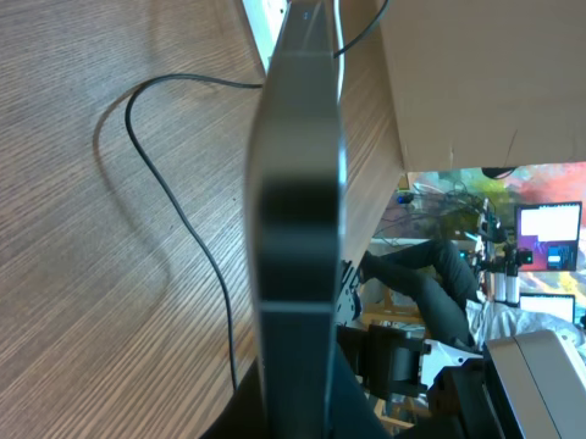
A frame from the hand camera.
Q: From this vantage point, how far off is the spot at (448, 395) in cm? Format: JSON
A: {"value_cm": 18.6}
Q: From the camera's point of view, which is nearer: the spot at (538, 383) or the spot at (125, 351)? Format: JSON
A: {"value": "spot at (538, 383)"}
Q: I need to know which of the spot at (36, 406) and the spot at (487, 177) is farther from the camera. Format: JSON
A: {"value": "spot at (487, 177)"}
